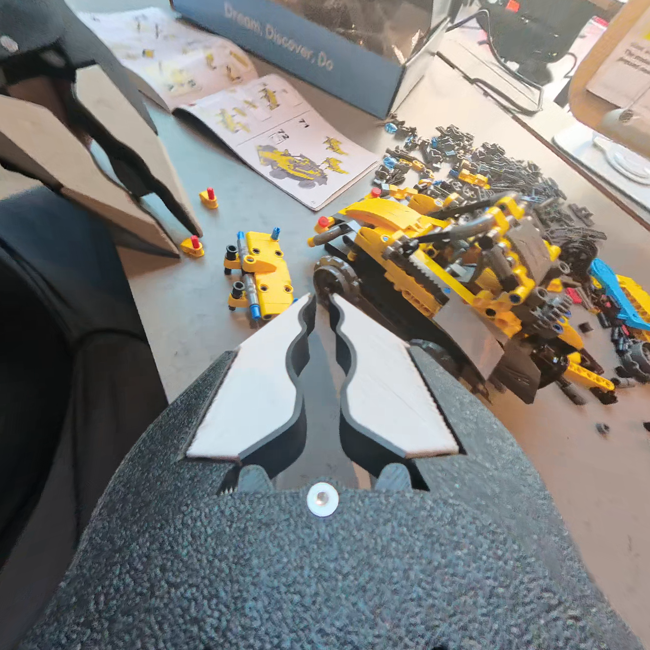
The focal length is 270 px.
> Is the surface at (55, 237) at a shallower depth than the surface at (475, 163)?
Yes.
> How much farther than the surface at (65, 175) is the surface at (468, 66) from the camera?
About 0.367 meters.
> Of the surface at (647, 424) and the surface at (460, 538), which sits deeper in the scene?
The surface at (647, 424).
> Checking: how far is the surface at (238, 453) from my camera right now?
About 0.064 meters.
> How far from the surface at (238, 453) is the surface at (647, 424)?
About 0.306 meters.
> What's the straight distance from the surface at (468, 66) over to the surface at (55, 237)?
About 0.716 meters.
